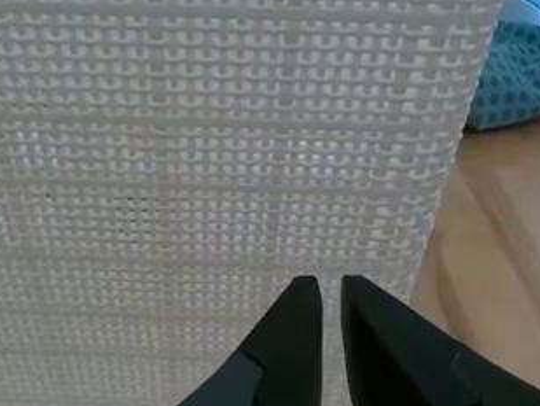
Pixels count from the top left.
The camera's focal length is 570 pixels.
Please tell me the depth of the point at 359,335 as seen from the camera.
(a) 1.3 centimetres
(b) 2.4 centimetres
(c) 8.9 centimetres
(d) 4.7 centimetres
c
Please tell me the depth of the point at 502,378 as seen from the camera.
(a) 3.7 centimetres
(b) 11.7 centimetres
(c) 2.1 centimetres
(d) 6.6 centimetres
d
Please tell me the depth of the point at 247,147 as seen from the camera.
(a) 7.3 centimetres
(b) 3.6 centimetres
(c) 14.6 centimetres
c
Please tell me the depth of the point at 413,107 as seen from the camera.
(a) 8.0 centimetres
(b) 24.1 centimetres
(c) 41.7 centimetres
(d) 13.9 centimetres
d
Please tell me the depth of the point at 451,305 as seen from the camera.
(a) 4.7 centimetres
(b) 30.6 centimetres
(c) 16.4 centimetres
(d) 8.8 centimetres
b
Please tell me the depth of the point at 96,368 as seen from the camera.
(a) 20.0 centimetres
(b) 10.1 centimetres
a
